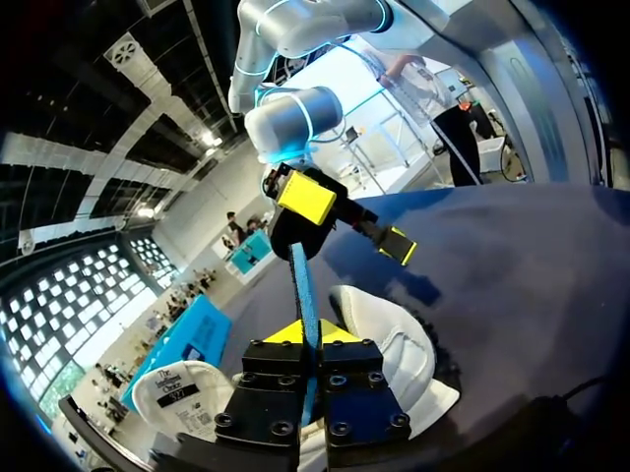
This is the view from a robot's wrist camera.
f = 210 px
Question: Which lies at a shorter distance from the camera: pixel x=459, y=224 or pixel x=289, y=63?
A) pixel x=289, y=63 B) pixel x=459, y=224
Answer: B

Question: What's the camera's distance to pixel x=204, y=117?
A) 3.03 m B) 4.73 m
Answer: B

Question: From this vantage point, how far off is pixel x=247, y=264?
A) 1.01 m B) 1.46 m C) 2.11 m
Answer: B

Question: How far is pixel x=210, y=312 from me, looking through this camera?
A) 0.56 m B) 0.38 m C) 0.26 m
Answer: A

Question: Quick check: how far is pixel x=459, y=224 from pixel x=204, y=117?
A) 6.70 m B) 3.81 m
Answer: A

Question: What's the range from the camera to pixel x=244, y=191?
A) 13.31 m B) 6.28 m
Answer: B

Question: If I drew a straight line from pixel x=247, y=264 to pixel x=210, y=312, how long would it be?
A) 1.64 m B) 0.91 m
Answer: B

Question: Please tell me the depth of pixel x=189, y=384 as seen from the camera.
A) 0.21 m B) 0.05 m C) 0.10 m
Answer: C

